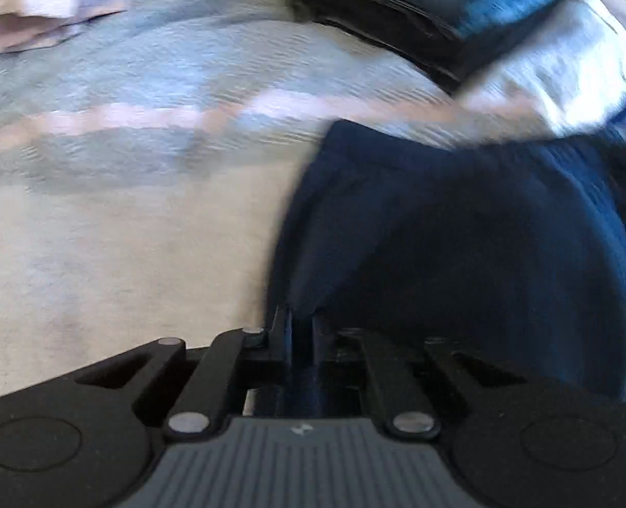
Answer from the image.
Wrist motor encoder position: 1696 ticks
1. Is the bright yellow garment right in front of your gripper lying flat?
It's dark navy, not bright yellow.
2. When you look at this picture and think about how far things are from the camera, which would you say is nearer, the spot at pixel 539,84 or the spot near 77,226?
spot near 77,226
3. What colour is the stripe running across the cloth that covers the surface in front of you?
The stripe is a pale pinkish-peach colour.
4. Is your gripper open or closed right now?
My gripper is nearly closed, with only a narrow gap between its fingertips.
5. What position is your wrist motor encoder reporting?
My wrist motor encoder is reporting 1696 ticks.
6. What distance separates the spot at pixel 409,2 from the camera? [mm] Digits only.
247
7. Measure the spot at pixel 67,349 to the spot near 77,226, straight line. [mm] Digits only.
76
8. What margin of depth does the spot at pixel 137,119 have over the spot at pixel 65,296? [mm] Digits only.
47
